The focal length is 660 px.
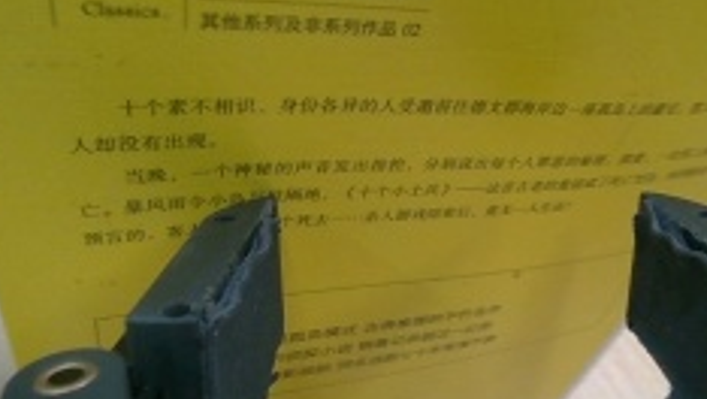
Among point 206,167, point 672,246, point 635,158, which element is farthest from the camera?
point 635,158

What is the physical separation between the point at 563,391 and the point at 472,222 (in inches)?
4.15

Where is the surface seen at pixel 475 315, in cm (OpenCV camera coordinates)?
(3.1, 2.9, 16.3)

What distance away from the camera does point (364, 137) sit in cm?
11.2

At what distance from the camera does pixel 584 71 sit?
11.4 centimetres

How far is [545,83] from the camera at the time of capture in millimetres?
114

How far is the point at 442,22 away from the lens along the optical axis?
0.100m

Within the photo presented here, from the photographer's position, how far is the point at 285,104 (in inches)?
4.09

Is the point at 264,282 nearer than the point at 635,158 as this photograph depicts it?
Yes

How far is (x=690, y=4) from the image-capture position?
109 millimetres

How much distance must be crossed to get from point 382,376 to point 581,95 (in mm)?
90

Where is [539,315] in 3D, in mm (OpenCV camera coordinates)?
(50, 31, 171)

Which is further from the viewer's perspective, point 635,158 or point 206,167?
point 635,158

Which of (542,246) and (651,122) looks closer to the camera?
(651,122)

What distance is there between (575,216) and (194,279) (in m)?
0.096

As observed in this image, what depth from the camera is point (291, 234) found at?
124mm

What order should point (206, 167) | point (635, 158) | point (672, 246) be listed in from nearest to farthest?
point (672, 246) < point (206, 167) < point (635, 158)

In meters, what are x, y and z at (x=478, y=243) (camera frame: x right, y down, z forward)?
(0.028, 0.010, 0.141)

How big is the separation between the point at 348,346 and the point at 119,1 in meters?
0.097

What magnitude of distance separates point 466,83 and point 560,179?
0.122 ft

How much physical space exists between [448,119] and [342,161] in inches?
0.79

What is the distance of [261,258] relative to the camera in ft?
0.283

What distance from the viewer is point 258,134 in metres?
0.107
